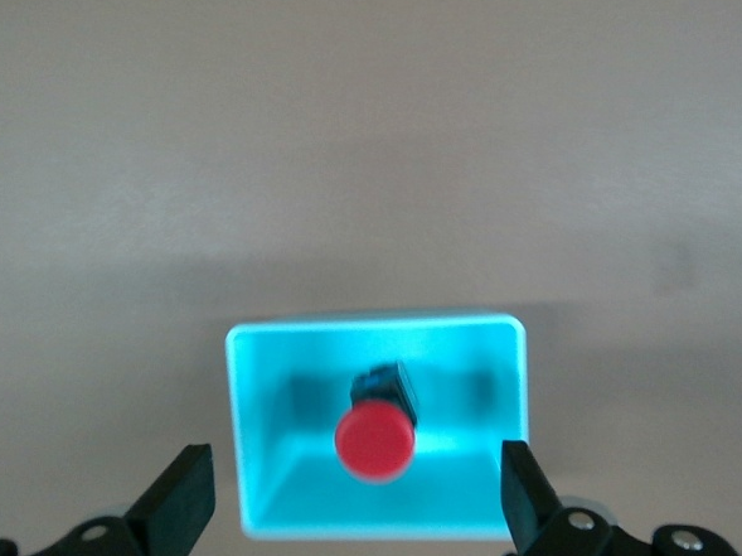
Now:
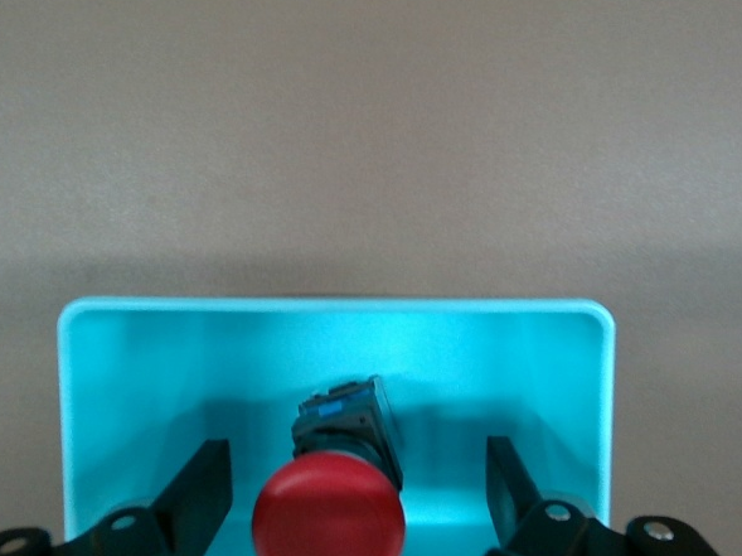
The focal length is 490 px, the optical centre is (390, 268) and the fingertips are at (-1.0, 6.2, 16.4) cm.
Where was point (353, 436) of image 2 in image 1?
[386, 396]
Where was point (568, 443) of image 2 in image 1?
[504, 392]
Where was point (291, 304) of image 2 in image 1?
[347, 324]
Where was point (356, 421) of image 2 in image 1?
[388, 388]
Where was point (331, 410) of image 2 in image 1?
[372, 383]
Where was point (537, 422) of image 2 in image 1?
[489, 384]
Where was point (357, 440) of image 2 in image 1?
[388, 398]
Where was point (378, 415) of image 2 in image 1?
[400, 384]
